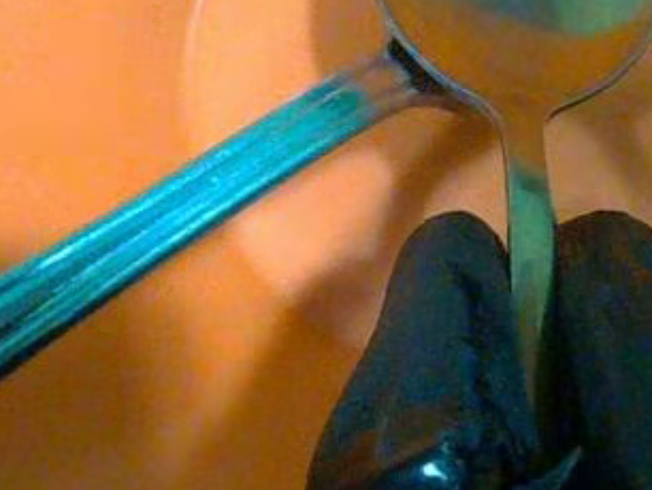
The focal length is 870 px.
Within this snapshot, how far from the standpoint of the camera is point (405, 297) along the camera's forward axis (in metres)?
0.077

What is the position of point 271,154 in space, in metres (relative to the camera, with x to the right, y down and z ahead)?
(-0.007, -0.013, 0.124)

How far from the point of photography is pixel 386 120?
127 millimetres

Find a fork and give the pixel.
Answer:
[96, 275]

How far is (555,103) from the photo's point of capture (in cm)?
10.7

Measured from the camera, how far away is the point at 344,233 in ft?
0.415

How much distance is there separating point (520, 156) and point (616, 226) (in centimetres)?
1.6

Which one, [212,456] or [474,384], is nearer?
[474,384]

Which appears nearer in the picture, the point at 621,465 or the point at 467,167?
the point at 621,465

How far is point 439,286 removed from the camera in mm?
76

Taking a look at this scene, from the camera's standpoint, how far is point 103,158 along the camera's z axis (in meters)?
0.123

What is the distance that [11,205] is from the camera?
0.390 feet

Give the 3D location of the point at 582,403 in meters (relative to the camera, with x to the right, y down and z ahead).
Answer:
(0.020, 0.012, 0.066)

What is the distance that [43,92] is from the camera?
0.123 meters

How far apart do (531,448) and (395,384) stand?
0.011 meters

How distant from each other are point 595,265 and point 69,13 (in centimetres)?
8.3

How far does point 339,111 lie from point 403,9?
0.019 meters
